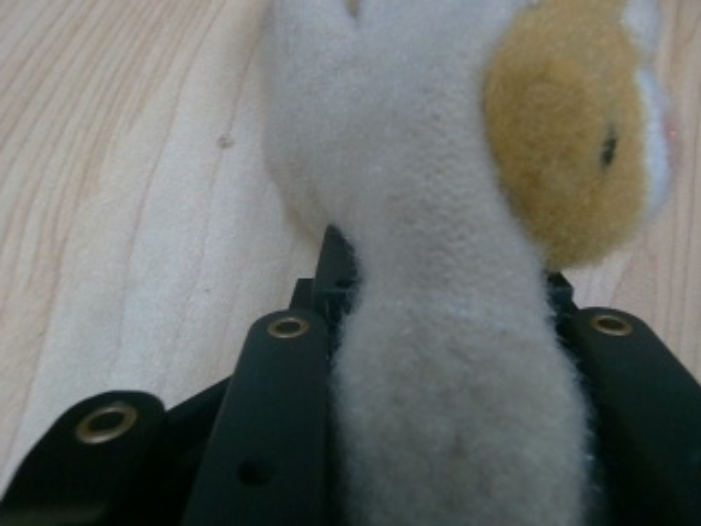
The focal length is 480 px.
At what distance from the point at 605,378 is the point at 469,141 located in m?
0.040

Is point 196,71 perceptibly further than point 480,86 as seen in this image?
Yes

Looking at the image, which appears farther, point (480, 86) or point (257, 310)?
point (257, 310)

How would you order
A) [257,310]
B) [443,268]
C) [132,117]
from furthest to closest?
1. [132,117]
2. [257,310]
3. [443,268]

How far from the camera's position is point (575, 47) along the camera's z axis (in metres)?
0.073

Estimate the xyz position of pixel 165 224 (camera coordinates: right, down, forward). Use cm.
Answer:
(-4.5, -1.0, 12.2)

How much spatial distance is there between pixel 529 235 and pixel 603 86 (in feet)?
0.087

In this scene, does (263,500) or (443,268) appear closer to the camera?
(263,500)

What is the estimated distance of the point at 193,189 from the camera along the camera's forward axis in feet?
0.410

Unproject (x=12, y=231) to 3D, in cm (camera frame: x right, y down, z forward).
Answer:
(-8.2, -0.8, 12.1)

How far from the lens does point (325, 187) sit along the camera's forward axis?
0.100m

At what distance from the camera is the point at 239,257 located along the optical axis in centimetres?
11.8

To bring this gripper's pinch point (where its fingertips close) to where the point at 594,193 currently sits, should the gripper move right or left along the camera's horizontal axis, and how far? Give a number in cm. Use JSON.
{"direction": "right", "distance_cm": 2.6}

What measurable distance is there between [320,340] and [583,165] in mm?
50

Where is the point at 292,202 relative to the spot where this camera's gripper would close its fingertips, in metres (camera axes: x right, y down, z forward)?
(-0.027, -0.010, 0.008)

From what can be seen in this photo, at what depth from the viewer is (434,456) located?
6.1cm

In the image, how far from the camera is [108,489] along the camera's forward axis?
5.3cm

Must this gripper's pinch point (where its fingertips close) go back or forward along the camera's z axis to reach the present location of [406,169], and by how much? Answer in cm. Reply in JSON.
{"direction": "back", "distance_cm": 3.1}

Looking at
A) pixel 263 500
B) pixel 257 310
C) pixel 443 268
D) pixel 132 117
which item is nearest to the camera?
pixel 263 500

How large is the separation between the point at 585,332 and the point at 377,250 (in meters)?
0.036

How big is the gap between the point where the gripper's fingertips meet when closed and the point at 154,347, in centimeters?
6.2

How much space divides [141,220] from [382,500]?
0.304 feet

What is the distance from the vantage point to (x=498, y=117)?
0.239 feet

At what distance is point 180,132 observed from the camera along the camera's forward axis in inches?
5.17

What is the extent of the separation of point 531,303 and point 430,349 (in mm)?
18

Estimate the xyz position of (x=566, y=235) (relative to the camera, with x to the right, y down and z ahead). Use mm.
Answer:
(36, -5, 77)

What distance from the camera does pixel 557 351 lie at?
6.8 cm
